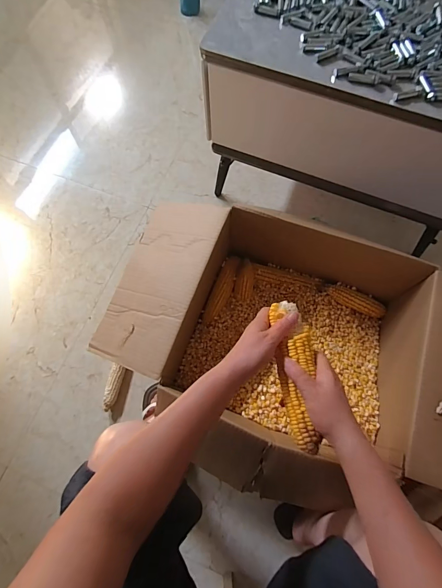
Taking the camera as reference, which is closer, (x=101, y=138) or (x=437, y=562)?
(x=437, y=562)

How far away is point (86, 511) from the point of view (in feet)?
0.95

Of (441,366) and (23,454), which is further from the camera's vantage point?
(23,454)

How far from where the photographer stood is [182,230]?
73.5cm

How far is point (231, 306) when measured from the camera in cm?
84.9

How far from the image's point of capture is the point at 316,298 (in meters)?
0.86

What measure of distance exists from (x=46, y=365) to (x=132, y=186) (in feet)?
2.00

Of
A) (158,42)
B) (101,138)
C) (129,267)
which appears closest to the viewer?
(129,267)

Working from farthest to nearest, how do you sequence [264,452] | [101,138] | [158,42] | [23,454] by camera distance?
[158,42] > [101,138] > [23,454] > [264,452]

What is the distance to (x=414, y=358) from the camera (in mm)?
638

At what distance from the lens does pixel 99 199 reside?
1.07 m

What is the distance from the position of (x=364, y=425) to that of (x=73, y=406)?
2.358 ft

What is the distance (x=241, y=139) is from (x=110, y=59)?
884 millimetres

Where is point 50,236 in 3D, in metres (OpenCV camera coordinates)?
(-0.531, -0.179, 1.029)

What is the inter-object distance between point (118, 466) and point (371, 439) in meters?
0.58

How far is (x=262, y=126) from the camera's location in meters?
0.76

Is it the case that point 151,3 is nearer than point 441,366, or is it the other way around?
point 441,366

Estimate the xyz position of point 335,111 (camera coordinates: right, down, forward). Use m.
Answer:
(0.250, -0.397, 0.710)

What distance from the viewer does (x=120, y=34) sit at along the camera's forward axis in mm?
1343

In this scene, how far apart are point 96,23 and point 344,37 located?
1.24m

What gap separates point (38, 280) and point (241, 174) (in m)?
0.71

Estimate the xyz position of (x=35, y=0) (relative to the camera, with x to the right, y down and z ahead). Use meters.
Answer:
(-0.778, -1.233, 1.369)

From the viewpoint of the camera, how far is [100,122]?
3.816 feet
